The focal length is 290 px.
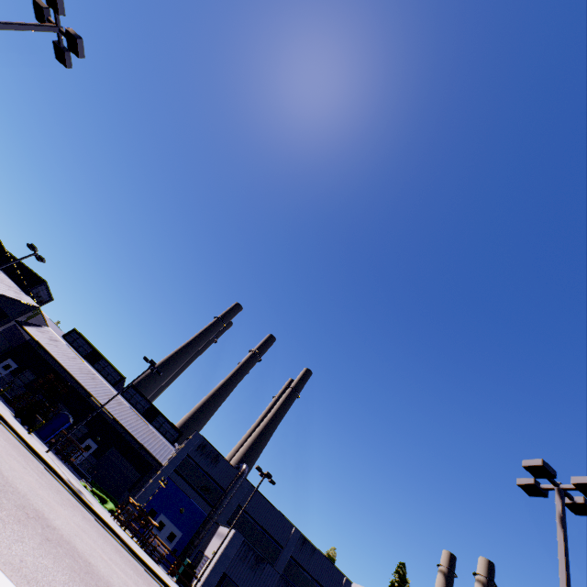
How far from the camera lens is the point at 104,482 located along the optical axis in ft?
115

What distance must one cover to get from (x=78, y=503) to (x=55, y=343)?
26.3 meters

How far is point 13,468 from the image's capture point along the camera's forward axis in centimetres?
1255

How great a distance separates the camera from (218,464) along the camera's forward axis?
34.3 metres

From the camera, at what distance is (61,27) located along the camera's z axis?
11141mm

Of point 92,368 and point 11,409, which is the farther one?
point 92,368

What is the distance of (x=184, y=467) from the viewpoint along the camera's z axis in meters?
32.9

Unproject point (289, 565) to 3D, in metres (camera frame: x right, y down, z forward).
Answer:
(-0.45, 29.97, 32.34)

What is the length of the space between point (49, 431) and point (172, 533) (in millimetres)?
16605

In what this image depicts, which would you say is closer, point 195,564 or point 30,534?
point 30,534

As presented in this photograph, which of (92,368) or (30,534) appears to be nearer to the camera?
(30,534)

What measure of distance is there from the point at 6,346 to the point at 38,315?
18.0 feet

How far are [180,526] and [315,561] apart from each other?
52.7ft

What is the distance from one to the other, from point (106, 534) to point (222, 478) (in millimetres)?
17465

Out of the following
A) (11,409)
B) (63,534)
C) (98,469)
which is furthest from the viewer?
(98,469)

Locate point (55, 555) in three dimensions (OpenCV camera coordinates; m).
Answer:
(-6.89, 7.58, 8.49)

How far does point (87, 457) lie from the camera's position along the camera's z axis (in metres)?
35.2

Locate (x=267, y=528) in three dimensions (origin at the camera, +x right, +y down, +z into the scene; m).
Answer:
(-2.95, 26.53, 33.09)

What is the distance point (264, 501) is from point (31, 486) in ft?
92.4

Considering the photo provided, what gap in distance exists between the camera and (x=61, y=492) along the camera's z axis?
16.9m

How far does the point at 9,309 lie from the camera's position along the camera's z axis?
34406 mm

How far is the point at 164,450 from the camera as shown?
36625mm

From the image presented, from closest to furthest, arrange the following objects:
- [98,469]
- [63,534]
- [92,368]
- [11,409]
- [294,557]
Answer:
[63,534], [11,409], [294,557], [98,469], [92,368]
